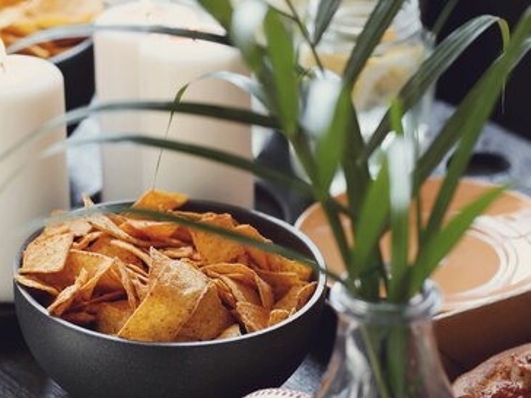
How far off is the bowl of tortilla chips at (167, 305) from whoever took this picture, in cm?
~109.8 cm.
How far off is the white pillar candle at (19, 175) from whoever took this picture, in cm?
~124.6 cm.
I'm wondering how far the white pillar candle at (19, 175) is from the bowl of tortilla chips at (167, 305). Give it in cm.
~18.9 cm.
